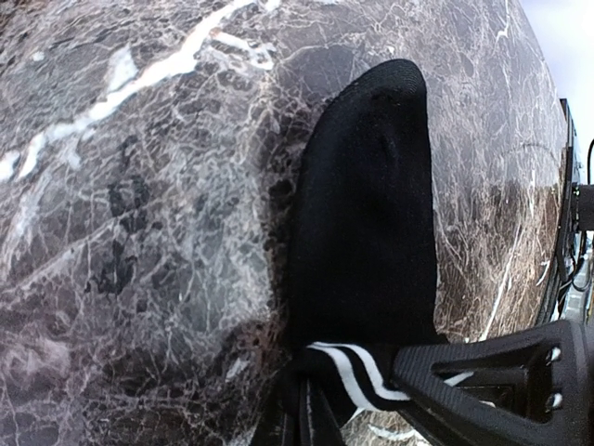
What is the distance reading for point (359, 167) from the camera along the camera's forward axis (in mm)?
106

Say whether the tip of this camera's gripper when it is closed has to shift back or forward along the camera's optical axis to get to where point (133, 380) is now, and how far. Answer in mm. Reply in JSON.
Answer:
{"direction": "back", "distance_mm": 20}

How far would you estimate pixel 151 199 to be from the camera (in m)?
0.075

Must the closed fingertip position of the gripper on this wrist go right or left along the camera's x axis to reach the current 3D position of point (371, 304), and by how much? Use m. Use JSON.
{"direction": "right", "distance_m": 0.027}

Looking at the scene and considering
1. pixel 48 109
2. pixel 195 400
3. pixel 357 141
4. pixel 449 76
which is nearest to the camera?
pixel 48 109

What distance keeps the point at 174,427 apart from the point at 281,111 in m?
0.101

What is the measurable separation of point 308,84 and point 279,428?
0.102 m

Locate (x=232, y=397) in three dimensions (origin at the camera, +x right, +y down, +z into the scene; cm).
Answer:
(-1.7, 5.3, 8.7)

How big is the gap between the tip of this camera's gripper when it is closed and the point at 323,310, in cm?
2.9

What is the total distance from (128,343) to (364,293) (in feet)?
0.255

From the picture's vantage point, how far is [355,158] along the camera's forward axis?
0.105 m

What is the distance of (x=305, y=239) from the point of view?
0.096 metres

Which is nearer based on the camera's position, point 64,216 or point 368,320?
point 64,216

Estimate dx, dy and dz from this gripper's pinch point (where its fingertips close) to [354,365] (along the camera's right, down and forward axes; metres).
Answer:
(0.018, -0.009, 0.001)

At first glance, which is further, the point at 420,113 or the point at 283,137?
the point at 420,113

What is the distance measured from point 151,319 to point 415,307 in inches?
3.97

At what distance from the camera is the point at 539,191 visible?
23.5 cm

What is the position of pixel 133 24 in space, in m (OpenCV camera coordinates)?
(-0.043, -0.056, 0.069)

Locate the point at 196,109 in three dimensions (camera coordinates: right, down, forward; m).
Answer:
(-0.025, -0.031, 0.081)

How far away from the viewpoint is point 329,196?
3.94 inches

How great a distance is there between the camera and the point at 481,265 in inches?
6.42

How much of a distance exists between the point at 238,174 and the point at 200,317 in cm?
4.1

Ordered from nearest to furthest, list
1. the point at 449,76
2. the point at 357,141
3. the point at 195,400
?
the point at 195,400 < the point at 357,141 < the point at 449,76

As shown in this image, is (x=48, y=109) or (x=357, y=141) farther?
(x=357, y=141)

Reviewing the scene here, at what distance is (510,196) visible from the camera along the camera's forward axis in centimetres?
18.9

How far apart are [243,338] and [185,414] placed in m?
0.030

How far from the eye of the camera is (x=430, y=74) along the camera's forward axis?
13.7 centimetres
